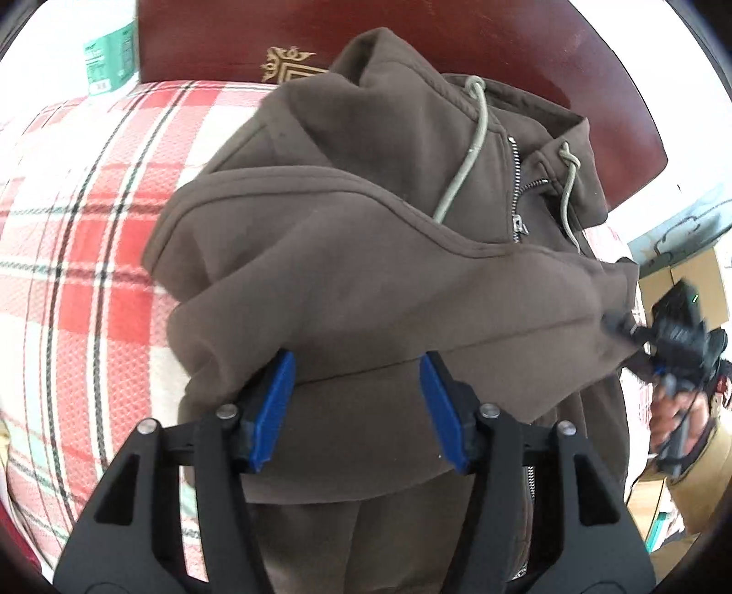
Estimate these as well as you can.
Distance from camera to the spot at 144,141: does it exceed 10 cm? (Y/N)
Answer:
Y
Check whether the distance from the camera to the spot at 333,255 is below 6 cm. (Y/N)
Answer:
N
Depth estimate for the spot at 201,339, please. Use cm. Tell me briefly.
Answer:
10 cm, roughly.
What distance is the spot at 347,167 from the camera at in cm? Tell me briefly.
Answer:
Estimated at 15 cm.
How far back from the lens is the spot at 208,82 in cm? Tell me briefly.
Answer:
About 20 cm from the camera.
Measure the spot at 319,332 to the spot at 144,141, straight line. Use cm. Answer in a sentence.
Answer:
I get 22 cm.
